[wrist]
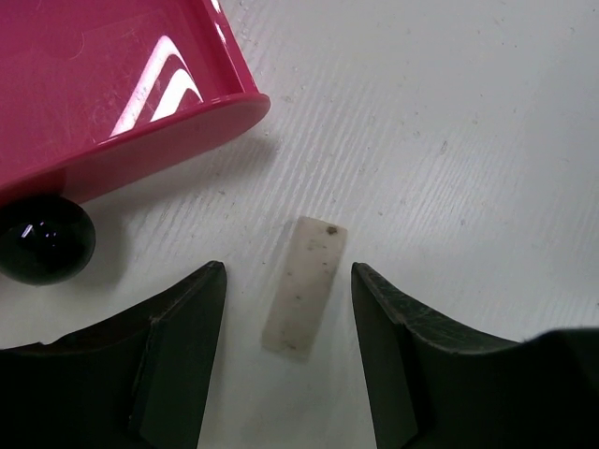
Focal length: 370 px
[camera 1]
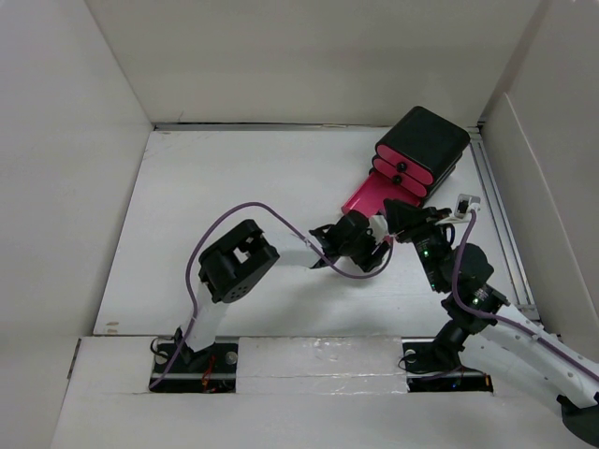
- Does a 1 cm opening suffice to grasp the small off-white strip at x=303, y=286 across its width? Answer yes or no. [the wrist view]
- No
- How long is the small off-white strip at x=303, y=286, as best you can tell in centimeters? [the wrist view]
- 5.9 cm
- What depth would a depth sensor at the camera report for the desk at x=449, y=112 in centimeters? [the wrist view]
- 17.0 cm
